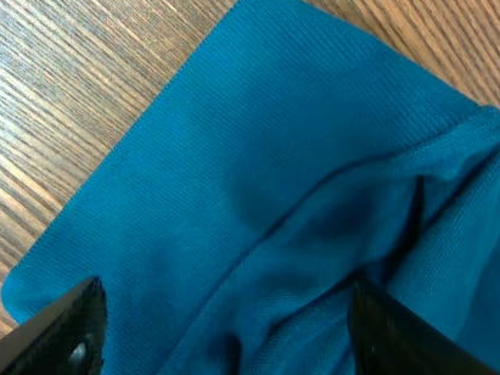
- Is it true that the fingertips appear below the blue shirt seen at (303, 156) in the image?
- Yes.
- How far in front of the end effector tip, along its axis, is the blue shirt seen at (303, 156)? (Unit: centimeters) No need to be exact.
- 6 cm or so.
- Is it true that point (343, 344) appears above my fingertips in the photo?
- No.
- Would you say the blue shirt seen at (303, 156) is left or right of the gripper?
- The answer is right.
